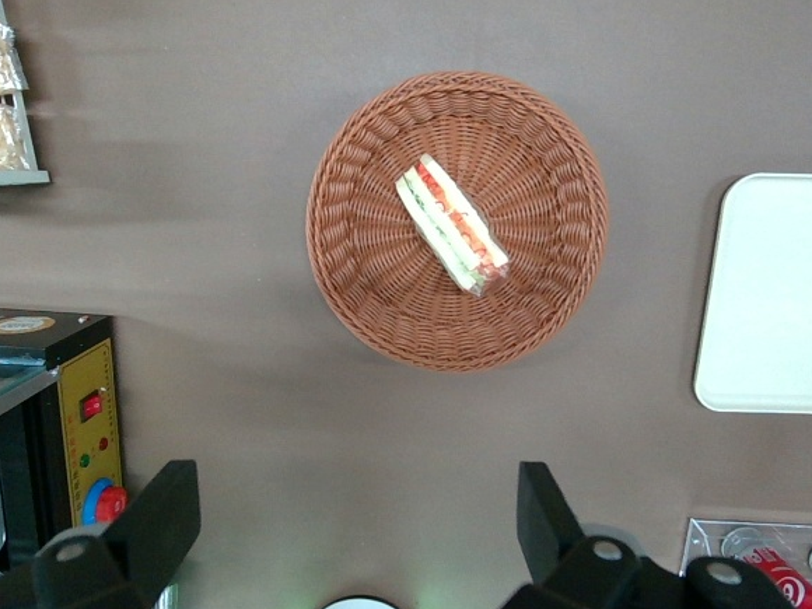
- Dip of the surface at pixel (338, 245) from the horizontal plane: 57 degrees
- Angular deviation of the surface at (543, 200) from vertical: 89 degrees
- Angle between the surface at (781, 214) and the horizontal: 0 degrees
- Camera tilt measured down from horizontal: 76 degrees
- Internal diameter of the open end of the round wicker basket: 0.275 m
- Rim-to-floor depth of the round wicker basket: 0.045 m
